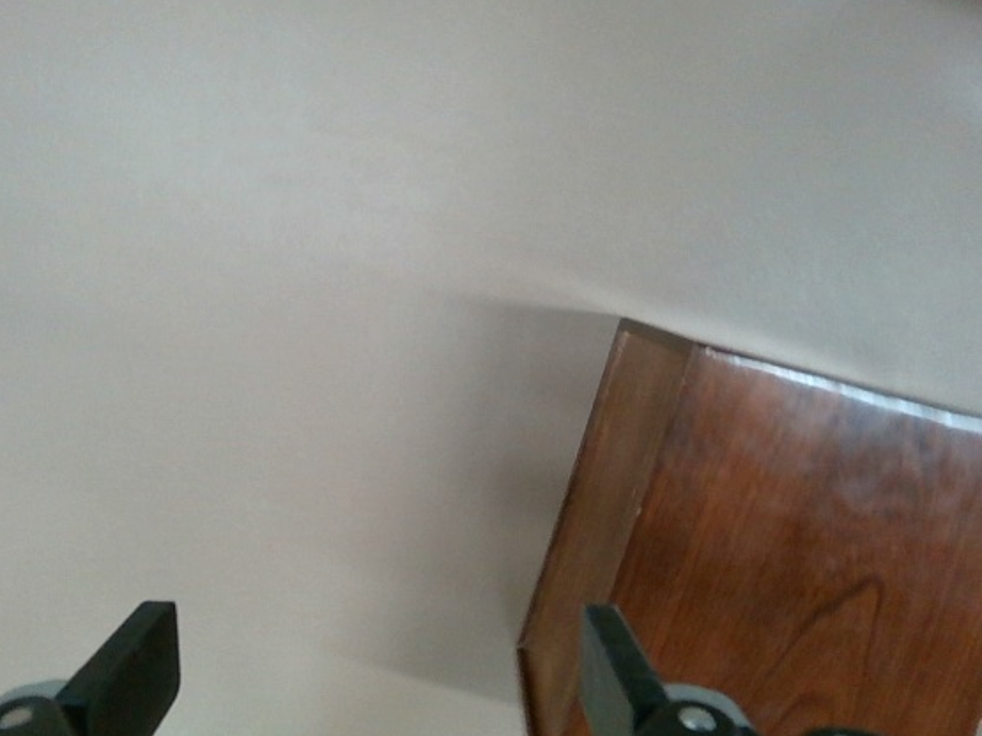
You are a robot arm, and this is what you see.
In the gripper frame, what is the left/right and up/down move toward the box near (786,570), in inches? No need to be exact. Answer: The gripper should go 10 inches right and 3 inches down.
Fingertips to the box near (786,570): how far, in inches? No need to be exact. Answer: 15 inches in a straight line.
